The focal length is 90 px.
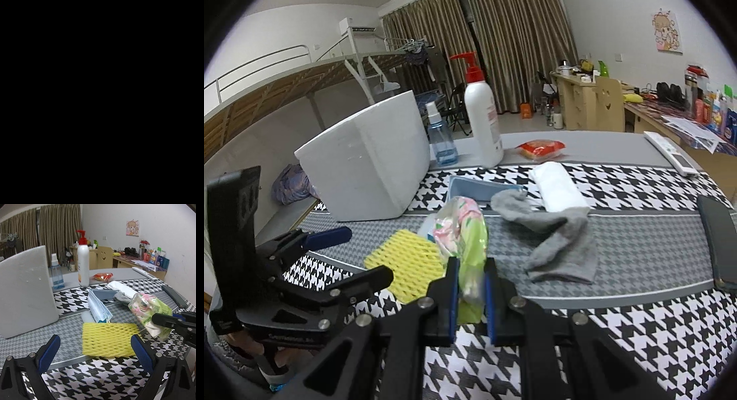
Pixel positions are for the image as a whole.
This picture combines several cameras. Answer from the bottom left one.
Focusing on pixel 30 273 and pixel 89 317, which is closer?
pixel 30 273

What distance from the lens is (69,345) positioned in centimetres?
15.2

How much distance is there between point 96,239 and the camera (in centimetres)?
221.6

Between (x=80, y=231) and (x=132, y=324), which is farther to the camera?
(x=80, y=231)

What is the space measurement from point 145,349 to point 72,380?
4.60 inches

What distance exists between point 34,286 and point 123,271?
0.473 meters

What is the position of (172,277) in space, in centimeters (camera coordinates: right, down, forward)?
(92.9, -33.0, 86.1)

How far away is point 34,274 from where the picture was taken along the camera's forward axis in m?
0.114

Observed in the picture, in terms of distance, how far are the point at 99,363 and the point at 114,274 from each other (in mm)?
406

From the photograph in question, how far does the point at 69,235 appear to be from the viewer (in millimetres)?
2747

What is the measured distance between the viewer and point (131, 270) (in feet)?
1.790

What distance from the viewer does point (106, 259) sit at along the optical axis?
1064 millimetres

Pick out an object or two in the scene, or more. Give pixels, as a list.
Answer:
- bench (19, 348)

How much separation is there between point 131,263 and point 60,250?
3.217 metres

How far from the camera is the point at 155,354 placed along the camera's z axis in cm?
6.2

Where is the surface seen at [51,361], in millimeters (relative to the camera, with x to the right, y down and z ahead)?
(-48, 61, 73)

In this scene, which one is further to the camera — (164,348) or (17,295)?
(164,348)

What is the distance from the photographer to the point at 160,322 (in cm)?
11.8
